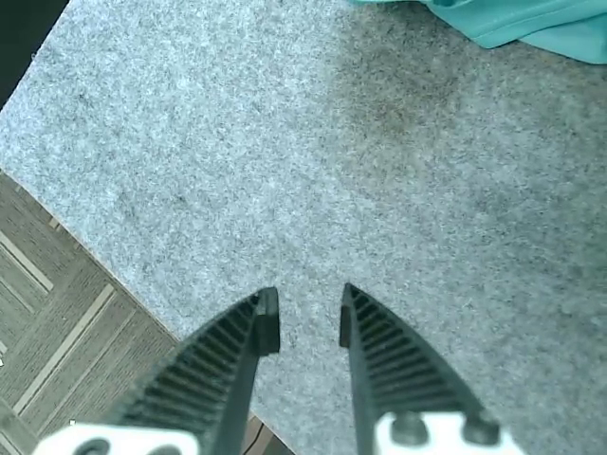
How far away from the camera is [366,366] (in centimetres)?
9.9

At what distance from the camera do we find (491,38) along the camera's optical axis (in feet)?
0.799

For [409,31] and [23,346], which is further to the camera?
[23,346]

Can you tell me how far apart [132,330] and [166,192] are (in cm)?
83.1

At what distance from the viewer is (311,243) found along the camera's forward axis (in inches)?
10.94

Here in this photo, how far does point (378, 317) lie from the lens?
0.118 m

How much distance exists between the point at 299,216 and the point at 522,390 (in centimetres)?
16.9

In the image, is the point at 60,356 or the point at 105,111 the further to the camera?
the point at 60,356

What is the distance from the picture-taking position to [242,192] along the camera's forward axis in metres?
0.287

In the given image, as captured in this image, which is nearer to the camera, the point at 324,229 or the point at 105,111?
the point at 324,229

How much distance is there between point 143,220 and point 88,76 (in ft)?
0.366

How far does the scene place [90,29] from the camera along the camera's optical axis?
307mm

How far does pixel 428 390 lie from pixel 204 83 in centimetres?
25.7

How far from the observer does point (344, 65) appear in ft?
0.885

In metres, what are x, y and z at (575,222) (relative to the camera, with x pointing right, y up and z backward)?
(0.156, 0.003, -0.245)

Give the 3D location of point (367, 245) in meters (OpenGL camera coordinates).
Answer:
(0.042, -0.011, -0.270)

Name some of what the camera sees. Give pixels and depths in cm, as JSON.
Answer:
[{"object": "wood-patterned floor", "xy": [57, 322], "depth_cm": 106.3}]

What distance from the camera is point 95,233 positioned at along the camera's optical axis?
0.310m
